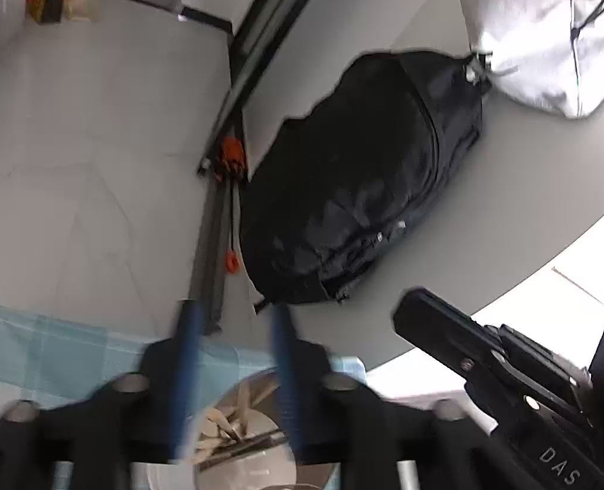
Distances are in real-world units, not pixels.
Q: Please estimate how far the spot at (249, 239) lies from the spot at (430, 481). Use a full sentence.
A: Going straight from the spot at (249, 239) to the spot at (430, 481) covers 585 mm.
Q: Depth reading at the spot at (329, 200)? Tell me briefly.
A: The depth at the spot at (329, 200) is 472 mm.
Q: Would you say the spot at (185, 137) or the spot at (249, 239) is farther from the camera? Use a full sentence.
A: Of the spot at (185, 137) and the spot at (249, 239), the camera is farther from the spot at (185, 137).
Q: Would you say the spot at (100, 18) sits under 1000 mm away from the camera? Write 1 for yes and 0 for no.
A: 0
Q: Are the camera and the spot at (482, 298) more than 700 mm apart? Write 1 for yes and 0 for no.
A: 0
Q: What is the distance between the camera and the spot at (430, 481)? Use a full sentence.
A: From where the picture was taken, the spot at (430, 481) is about 65 mm away.
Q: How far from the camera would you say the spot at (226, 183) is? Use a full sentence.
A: The camera sees the spot at (226, 183) at a depth of 1122 mm.
